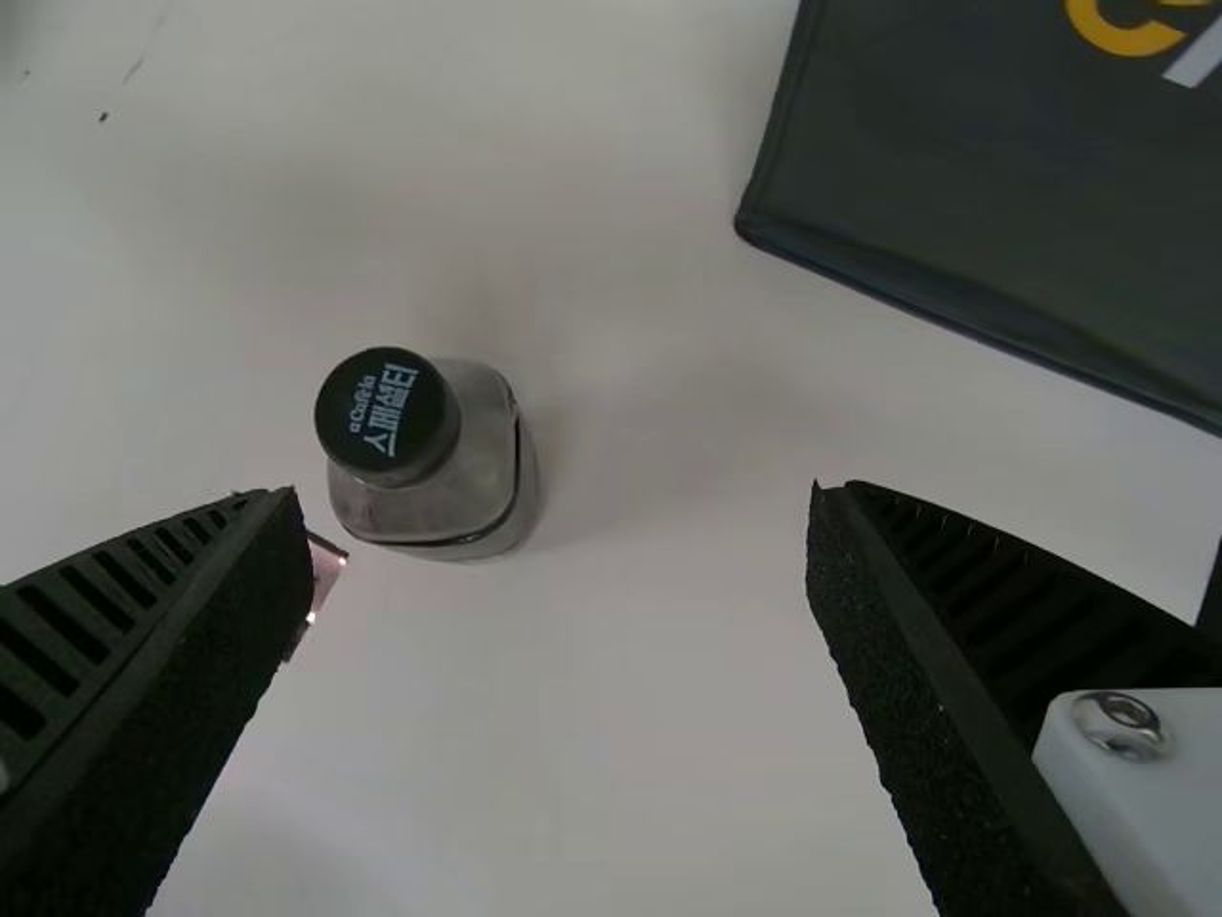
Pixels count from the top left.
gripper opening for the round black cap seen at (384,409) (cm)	4.1
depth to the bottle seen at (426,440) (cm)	21.4
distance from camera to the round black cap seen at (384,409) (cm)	21.6
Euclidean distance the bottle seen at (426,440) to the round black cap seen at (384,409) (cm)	1.6
